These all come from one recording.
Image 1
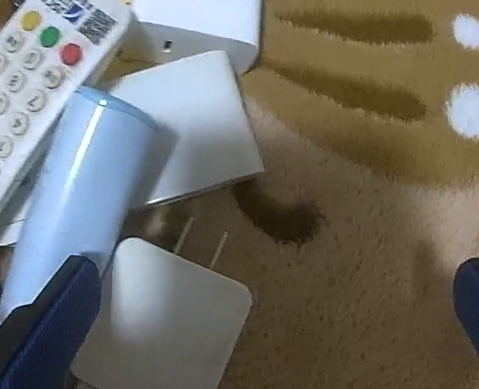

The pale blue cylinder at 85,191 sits 4.6 inches from the camera.
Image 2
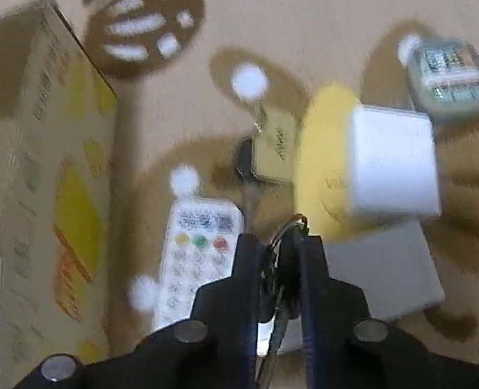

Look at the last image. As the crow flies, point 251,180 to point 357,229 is 2.8 inches.
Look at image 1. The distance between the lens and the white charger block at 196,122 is 5.8 inches.
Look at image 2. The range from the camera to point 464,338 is 8.1 inches.
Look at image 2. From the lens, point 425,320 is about 8.5 inches away.
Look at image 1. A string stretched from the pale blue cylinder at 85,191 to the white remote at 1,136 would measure 1.6 inches.
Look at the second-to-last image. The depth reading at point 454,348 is 5.5 inches.
